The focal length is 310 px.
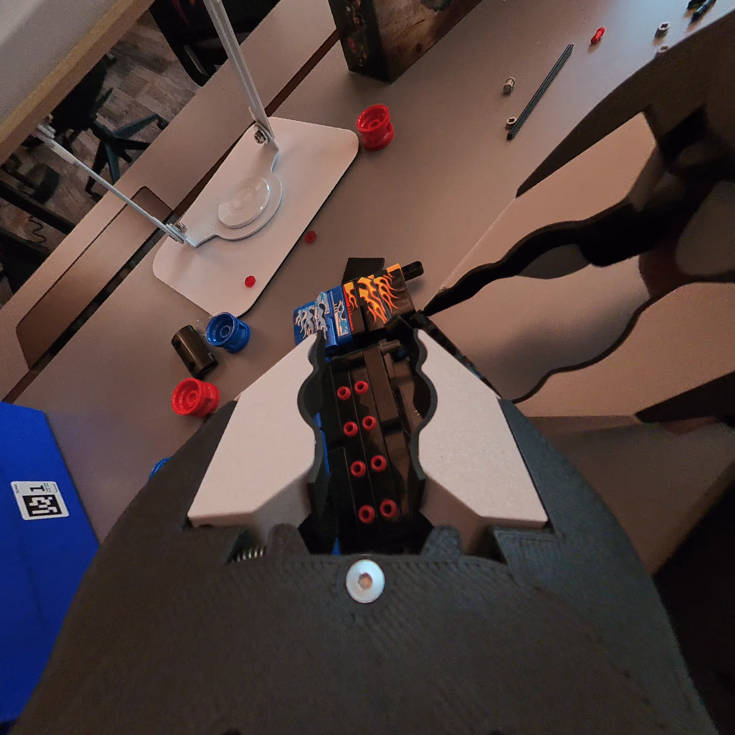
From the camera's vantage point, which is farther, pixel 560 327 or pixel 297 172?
pixel 297 172

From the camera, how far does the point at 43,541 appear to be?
225mm

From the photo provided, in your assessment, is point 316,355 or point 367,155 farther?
point 367,155

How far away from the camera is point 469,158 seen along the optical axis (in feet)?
0.835

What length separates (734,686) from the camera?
116 mm

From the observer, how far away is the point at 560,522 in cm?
6.1

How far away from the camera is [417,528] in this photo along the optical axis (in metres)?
0.105

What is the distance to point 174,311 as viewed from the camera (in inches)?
12.43

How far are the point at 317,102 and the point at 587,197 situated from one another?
36.1 cm

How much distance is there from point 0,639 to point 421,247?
35.0 centimetres

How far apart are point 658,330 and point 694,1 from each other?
0.330 meters

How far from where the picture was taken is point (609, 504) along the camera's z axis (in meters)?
0.160

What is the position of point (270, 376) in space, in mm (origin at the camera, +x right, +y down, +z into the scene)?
(-32, 3, 103)

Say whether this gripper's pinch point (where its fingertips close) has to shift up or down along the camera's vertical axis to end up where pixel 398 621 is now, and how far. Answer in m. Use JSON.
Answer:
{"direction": "down", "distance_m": 0.052}

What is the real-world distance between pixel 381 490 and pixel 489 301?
0.156m

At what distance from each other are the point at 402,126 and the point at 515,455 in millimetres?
328

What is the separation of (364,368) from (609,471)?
0.144 meters

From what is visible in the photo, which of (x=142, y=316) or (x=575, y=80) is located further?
(x=142, y=316)

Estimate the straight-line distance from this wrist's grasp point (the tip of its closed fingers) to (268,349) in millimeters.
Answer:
139

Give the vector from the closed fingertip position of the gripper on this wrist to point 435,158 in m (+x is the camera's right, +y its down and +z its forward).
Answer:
(0.058, -0.165, 0.114)

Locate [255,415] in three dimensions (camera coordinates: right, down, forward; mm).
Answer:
(-32, 14, 87)

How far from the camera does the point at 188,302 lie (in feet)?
1.026

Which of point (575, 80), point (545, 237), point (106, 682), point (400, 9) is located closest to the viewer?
point (106, 682)

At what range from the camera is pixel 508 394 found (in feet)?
0.628

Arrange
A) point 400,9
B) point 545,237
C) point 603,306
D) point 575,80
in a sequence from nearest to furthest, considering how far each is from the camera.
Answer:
point 545,237
point 603,306
point 575,80
point 400,9

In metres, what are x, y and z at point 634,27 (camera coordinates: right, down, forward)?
(0.207, -0.264, 0.240)

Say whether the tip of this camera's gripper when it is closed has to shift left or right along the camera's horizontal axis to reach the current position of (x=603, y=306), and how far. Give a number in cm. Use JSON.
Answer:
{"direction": "right", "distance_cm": 14.4}
